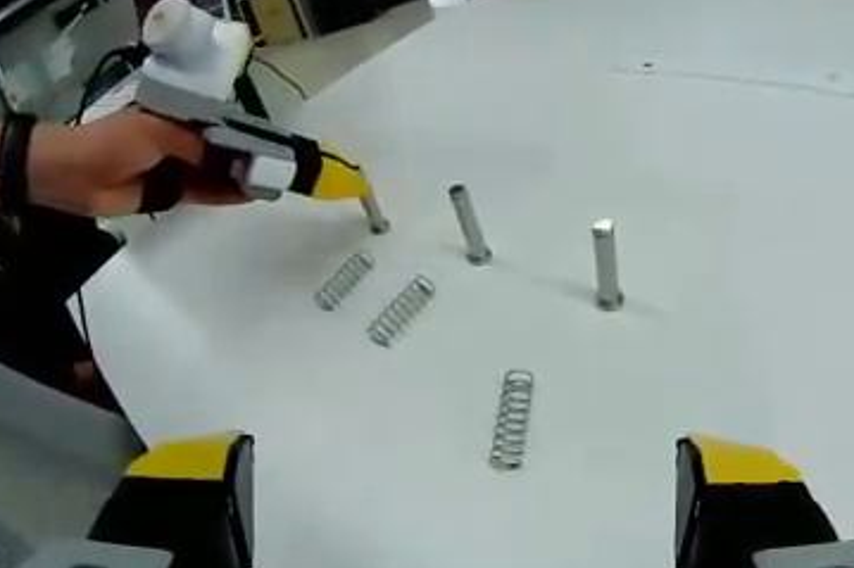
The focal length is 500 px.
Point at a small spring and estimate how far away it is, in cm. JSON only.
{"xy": [396, 317], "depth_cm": 32.6}
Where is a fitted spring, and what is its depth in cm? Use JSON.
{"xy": [512, 424], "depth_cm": 24.1}
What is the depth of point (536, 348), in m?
0.28
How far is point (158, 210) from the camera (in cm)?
31.2
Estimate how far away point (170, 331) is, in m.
0.38
